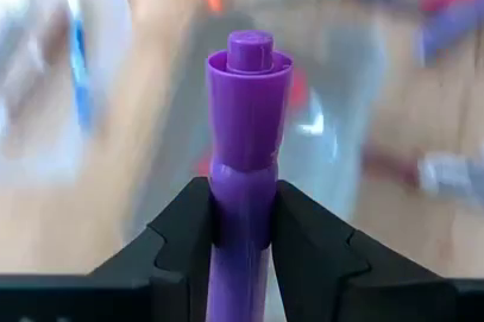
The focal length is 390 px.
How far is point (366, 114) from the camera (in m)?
0.329
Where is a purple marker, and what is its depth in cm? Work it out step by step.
Position in the image: (454, 21)
Edges: (462, 1), (480, 25)
Span in pixels = √((480 − 462)² + (25 − 1)²) = 30 px
Real span ≈ 2.7 cm
Distance = focal length × real span ÷ span in pixels = 390 × 2.7 ÷ 30 = 35.1 cm
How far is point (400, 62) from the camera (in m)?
0.339
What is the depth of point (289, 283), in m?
0.082
